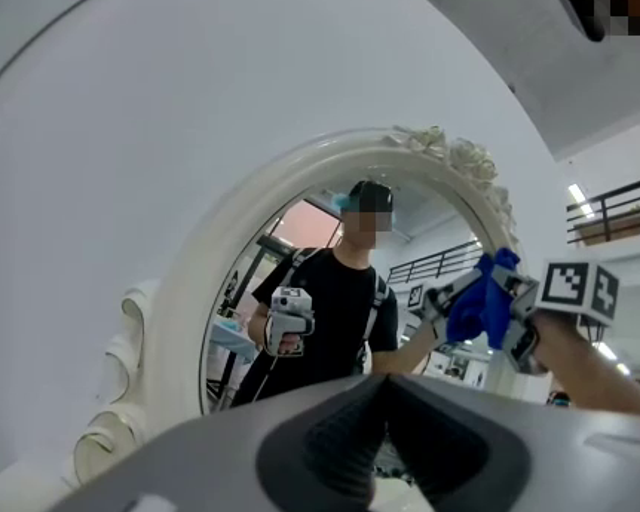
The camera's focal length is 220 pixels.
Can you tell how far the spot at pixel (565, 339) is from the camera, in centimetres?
The camera is 14.7 centimetres from the spot at pixel (565, 339).
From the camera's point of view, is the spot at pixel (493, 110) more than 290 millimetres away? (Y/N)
Y
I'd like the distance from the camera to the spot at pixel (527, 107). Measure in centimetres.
Looks like 239.0 centimetres.
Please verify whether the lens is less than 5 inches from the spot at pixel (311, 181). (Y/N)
N
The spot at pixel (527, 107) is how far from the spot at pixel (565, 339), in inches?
~186.8 inches
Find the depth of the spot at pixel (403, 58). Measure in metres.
0.395 metres.
